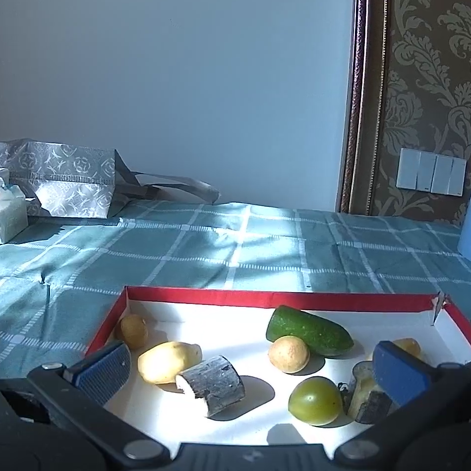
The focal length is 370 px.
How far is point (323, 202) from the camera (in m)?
0.792
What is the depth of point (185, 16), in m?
0.719
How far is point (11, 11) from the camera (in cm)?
69.9
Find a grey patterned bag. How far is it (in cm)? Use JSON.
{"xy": [72, 181], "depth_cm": 56.9}
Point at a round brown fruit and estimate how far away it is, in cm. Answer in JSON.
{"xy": [289, 354], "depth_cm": 27.3}
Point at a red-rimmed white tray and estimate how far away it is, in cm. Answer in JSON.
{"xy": [229, 323], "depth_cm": 33.7}
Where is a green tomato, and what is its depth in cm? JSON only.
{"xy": [314, 401], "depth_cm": 22.1}
